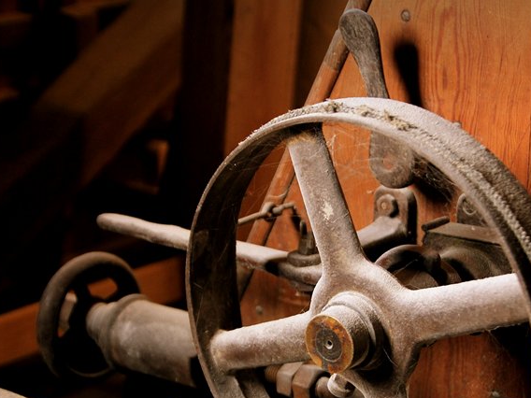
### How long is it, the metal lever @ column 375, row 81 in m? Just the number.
0.17

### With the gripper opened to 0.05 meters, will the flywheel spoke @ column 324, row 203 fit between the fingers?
yep

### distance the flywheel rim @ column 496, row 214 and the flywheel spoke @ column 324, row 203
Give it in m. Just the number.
0.20

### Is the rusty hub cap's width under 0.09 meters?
yep

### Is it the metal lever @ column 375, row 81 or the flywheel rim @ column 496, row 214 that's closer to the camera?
flywheel rim

